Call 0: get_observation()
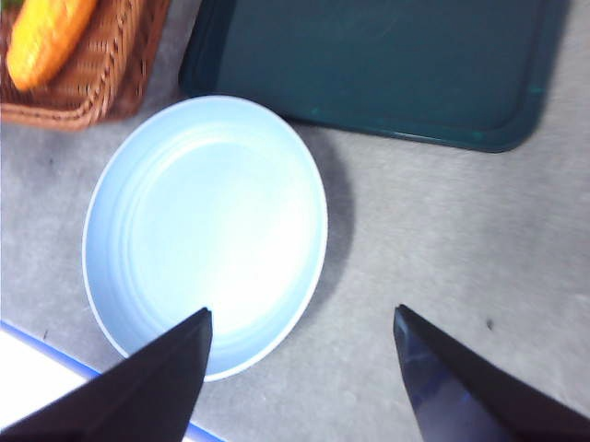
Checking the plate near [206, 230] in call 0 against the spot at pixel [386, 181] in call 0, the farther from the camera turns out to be the plate near [206, 230] in call 0.
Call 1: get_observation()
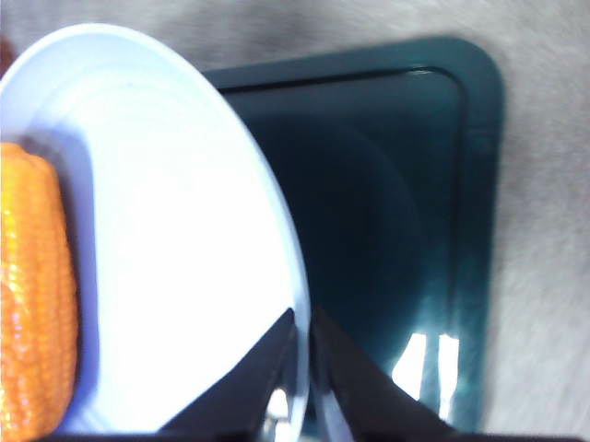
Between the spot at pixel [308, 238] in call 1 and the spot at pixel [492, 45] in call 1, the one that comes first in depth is the spot at pixel [492, 45] in call 1.
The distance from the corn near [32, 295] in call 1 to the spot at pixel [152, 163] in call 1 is 3 inches.
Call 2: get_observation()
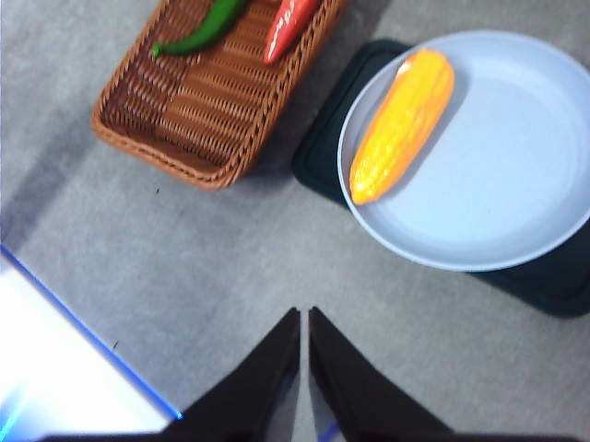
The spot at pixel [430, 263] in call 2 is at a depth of 12 inches.
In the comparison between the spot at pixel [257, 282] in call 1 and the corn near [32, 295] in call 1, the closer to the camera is the spot at pixel [257, 282] in call 1.
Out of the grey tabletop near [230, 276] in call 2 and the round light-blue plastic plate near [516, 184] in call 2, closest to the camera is the round light-blue plastic plate.
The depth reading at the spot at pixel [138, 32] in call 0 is 12 inches.
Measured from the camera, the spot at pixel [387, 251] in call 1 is 7 inches away.
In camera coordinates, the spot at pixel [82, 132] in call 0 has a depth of 15 inches.
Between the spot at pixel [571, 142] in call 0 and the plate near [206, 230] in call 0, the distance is 10 inches.
